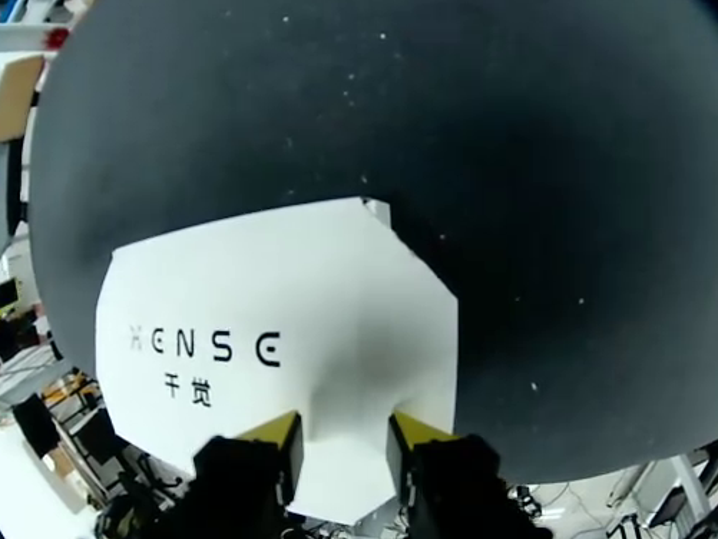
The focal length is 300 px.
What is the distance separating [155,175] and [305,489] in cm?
25.1

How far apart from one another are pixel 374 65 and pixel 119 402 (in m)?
0.294

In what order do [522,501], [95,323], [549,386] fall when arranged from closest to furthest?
[549,386] → [95,323] → [522,501]

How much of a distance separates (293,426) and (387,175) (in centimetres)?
12.6

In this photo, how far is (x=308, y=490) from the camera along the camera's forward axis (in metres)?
0.118

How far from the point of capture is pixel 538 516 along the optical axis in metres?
0.924

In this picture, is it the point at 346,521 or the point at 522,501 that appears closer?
the point at 346,521

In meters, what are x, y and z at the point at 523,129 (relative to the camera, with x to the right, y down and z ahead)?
(0.086, -0.074, 0.128)

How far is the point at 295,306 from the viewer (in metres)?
0.128

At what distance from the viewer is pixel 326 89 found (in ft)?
0.497

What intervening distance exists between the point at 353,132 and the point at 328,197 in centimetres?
3.9

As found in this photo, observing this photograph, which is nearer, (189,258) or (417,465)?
(417,465)

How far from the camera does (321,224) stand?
0.429 ft

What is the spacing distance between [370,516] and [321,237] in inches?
44.65

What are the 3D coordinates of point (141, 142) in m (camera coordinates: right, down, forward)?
(-0.190, -0.120, 0.198)

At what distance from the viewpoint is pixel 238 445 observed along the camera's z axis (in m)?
0.073

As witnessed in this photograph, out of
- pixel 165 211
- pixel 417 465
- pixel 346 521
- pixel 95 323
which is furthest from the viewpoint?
pixel 95 323

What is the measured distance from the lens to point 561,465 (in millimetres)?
152

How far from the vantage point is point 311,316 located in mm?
126

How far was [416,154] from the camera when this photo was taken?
14.7 cm

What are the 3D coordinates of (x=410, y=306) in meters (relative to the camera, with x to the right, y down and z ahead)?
(0.021, 0.015, 0.120)

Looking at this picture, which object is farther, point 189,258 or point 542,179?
point 189,258

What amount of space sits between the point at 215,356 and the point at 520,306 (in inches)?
6.43
